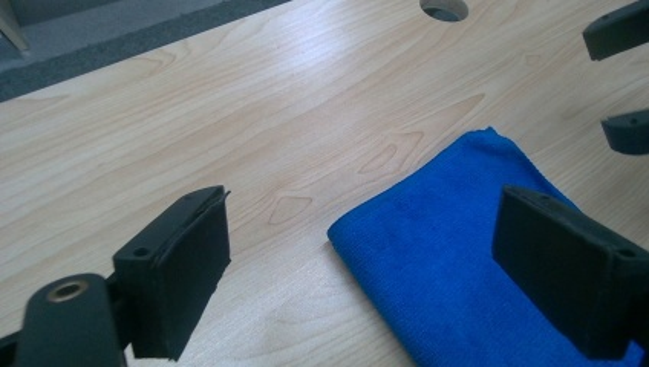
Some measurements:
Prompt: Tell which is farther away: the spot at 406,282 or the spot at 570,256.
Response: The spot at 406,282

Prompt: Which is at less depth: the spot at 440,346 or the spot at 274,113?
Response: The spot at 440,346

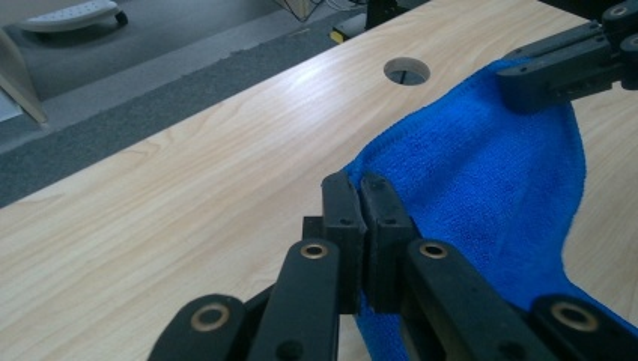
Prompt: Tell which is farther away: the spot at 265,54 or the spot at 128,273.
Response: The spot at 265,54

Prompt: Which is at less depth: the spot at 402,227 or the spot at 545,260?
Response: The spot at 402,227

